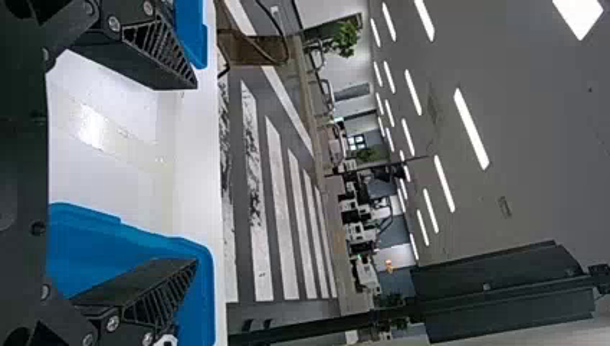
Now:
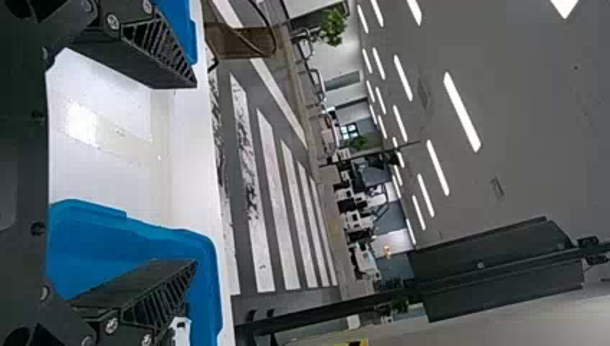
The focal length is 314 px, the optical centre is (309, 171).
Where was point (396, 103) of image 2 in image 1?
[405, 116]
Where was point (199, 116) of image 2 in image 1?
[205, 119]
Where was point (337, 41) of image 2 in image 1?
[349, 52]
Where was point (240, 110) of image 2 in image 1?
[249, 116]
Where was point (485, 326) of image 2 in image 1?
out of view
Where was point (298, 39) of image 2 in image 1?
[310, 49]
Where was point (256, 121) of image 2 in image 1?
[264, 128]
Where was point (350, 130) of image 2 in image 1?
[357, 141]
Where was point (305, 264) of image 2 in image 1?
[306, 274]
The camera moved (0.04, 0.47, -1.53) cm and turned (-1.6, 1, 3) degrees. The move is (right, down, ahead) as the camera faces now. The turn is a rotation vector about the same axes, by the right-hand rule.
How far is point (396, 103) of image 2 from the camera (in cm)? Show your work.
In image 1: (405, 116)
Lens distortion: small
Without the rotation = (405, 116) rotated by (1.6, -1, -3) degrees = (396, 102)
Parallax in y = 102 - 103 = -1 px, too small to triangulate
Depth ≈ 643.7 cm
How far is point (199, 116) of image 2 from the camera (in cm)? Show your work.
In image 1: (205, 119)
Lens distortion: small
Without the rotation = (205, 119) rotated by (1.6, -1, -3) degrees = (196, 115)
Parallax in x = 196 - 199 = -3 px, too small to triangulate
Depth ≈ 67.5 cm
